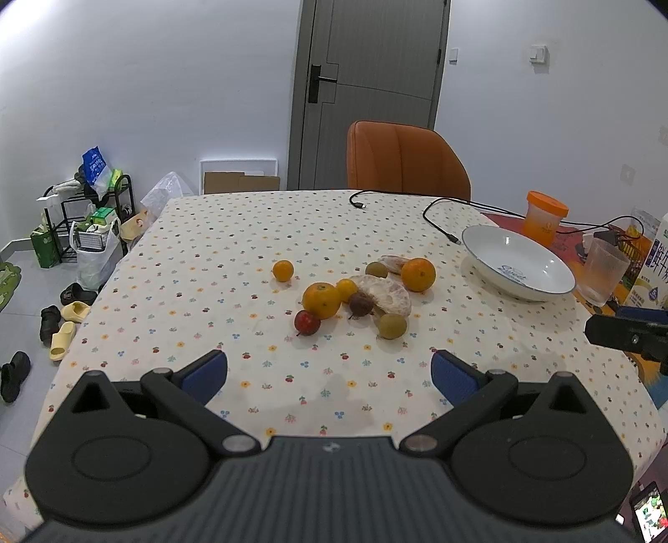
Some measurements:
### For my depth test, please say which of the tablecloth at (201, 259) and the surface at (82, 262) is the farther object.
the surface at (82, 262)

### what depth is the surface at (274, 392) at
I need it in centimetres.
23.9 centimetres

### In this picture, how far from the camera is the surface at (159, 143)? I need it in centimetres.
149.2 centimetres

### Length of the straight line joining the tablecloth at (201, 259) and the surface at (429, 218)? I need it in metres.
0.439 metres

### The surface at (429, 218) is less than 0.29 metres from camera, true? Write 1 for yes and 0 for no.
0

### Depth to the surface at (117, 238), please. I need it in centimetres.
138.5 centimetres

